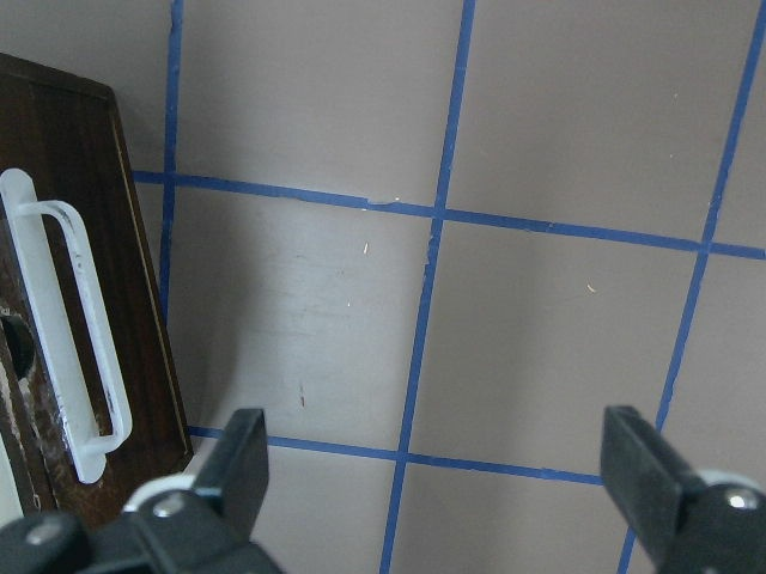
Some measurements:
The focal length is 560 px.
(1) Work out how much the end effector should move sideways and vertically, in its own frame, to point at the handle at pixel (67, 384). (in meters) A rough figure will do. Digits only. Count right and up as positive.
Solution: -0.22, -0.06
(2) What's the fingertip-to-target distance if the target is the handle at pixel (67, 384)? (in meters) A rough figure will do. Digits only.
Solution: 0.29
